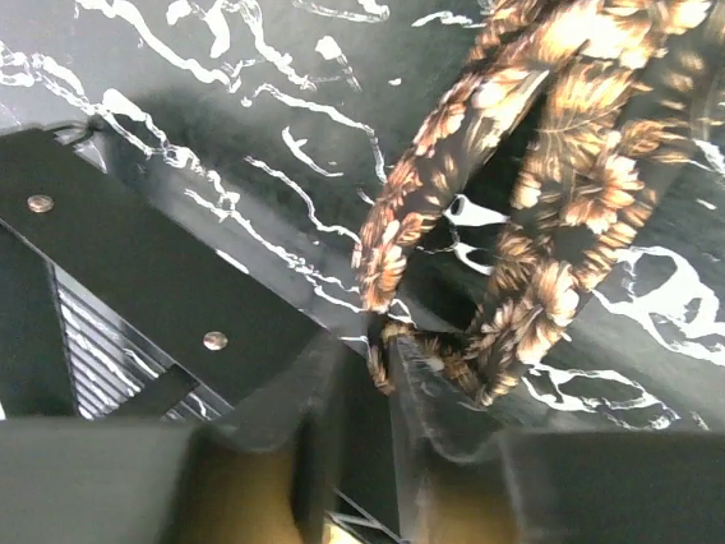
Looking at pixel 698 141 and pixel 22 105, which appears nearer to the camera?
pixel 698 141

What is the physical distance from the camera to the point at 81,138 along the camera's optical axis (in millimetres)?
247

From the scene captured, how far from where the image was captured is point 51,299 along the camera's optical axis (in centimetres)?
31.7

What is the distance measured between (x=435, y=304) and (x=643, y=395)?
76mm

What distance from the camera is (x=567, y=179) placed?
0.440ft

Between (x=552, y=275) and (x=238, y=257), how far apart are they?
0.15 m

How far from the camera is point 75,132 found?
0.25 m

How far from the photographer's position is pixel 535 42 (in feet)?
0.36

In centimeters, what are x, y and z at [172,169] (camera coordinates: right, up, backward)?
(-8.8, 4.8, -23.4)

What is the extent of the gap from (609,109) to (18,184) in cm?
21.9

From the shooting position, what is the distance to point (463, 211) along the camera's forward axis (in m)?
0.16

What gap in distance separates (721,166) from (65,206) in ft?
0.74

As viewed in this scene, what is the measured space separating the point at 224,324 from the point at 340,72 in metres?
0.10

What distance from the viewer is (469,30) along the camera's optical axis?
0.14 m

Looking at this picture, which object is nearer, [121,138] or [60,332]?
[121,138]

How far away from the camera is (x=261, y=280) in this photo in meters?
0.24

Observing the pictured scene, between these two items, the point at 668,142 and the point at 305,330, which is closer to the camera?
the point at 668,142

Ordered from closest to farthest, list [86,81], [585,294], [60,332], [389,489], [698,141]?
[698,141], [585,294], [389,489], [86,81], [60,332]

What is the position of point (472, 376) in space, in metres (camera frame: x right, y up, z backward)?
(0.038, -0.036, -0.169)

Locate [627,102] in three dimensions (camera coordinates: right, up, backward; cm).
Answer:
(6.3, 4.1, -11.7)

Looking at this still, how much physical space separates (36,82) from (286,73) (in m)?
0.17

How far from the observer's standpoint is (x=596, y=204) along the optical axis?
127 millimetres

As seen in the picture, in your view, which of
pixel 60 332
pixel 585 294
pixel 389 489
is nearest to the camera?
pixel 585 294
